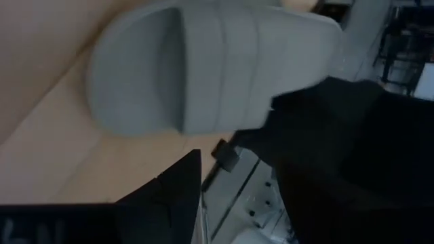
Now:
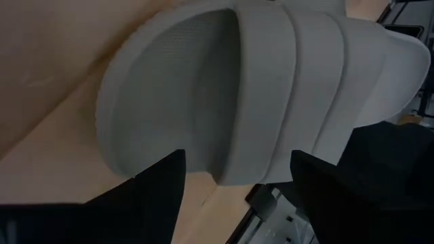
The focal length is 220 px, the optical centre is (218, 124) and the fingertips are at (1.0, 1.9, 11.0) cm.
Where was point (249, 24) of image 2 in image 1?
[189, 19]
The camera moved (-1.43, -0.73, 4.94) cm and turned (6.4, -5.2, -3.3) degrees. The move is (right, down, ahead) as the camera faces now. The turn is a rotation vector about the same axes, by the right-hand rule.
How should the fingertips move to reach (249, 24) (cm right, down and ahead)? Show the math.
Match in image 1: (189, 19)
Lens distortion: small
Corrected for the turn = (189, 19) rotated by (-6.4, 5.2, 3.3) degrees = (215, 47)
Disparity in x = 215 - 249 = -34 px
Pixels from centre = 215 - 218 = -3 px
Depth = (focal length · move right - pixels from centre · move ahead) / disparity = (220 · (-1.43) - (-3) · 4.94) / (-34) = (-314.6 - (-14.82)) / (-34) = -299.78 / (-34) = 8.8 cm
Right of the camera = (x - centre x) · depth / focal length = (249 - 218) · 8.8 / 220 = 1.2 cm
Down from the camera = (y - centre y) · depth / focal length = (24 - 124) · 8.8 / 220 = -4.0 cm
Offset = (right, down, depth) - fingertips = (1.2, -4.0, 8.8) - (1.0, 1.9, 11.0) = (0.2, -5.9, -2.2) cm
Would the fingertips close on that exact spot? no
